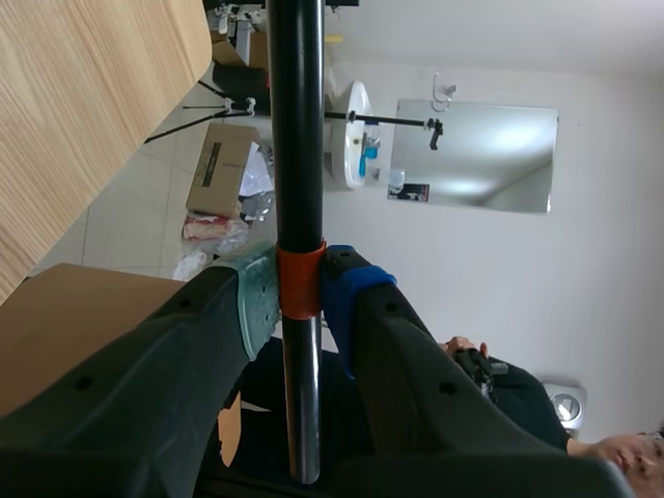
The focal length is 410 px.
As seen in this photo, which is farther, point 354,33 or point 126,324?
point 354,33

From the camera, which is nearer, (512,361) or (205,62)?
(205,62)

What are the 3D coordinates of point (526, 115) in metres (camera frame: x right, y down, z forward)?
(1.086, -0.757, 2.324)

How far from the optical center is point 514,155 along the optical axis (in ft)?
7.685

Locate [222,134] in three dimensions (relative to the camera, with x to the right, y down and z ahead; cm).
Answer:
(-59.1, -57.4, 206.7)

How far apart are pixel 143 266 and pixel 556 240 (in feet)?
7.078

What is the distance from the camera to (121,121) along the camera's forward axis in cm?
42.0

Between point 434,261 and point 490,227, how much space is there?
38.0 cm

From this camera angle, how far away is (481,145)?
7.774ft

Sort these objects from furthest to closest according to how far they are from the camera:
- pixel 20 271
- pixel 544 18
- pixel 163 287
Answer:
pixel 544 18
pixel 163 287
pixel 20 271

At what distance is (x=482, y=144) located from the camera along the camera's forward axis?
2368 millimetres

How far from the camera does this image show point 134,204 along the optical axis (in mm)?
1573

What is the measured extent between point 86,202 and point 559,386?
252.9cm

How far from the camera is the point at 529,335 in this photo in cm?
233.3

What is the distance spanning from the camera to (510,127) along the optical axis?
7.679ft

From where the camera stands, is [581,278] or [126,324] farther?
[581,278]

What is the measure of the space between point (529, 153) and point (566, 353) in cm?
116.9

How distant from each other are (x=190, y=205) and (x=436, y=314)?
4.925 feet

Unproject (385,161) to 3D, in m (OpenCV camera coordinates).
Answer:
(0.284, -0.515, 2.451)

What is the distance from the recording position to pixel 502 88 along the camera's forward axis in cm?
233.8

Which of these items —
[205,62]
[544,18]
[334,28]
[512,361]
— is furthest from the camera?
[512,361]

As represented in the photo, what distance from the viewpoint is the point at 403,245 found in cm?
244.3

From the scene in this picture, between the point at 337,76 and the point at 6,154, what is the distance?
240.9 centimetres
